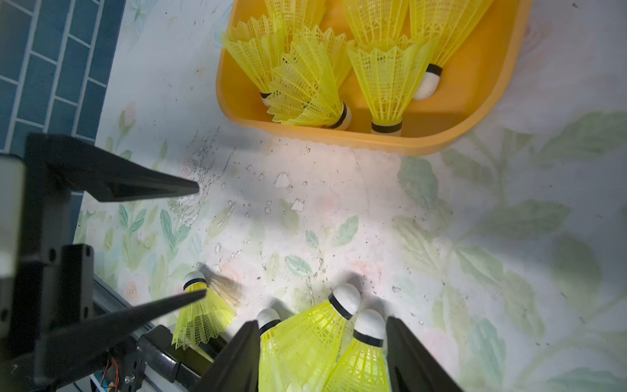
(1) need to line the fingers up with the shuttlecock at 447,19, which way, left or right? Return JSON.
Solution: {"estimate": "right"}
